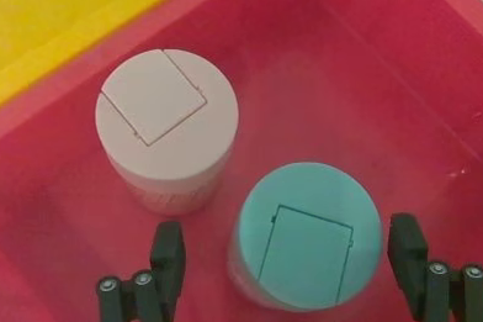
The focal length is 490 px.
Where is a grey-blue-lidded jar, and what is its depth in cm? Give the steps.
Pixel: (307, 238)
Opposite edges: (306, 163), (306, 310)
Apparent size = 310 - 163 = 147 px
True size ≈ 5.0 cm
Depth = focal length · true size / apparent size = 490 · 5.0 / 147 = 16.7 cm
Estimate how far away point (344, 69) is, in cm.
27.7
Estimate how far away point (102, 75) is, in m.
0.190
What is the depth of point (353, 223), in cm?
17.2
